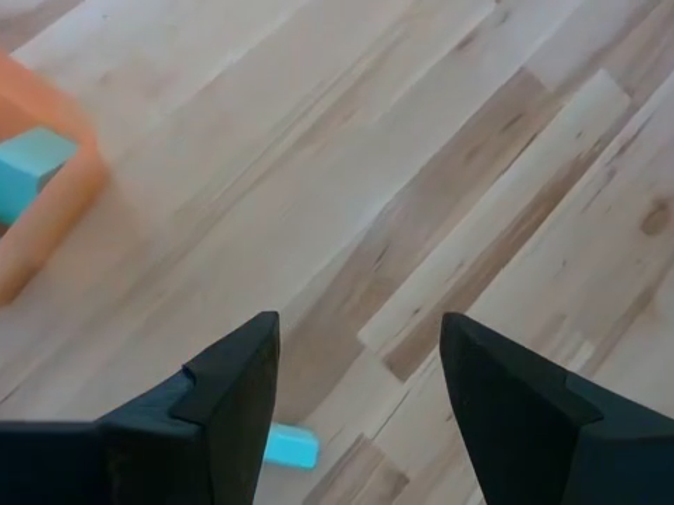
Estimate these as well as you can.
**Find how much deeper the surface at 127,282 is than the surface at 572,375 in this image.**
19 cm

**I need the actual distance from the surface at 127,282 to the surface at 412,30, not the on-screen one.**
26 cm

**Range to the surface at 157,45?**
28 cm

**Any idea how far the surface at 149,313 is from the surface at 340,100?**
18 cm

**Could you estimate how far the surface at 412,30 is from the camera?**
32 cm

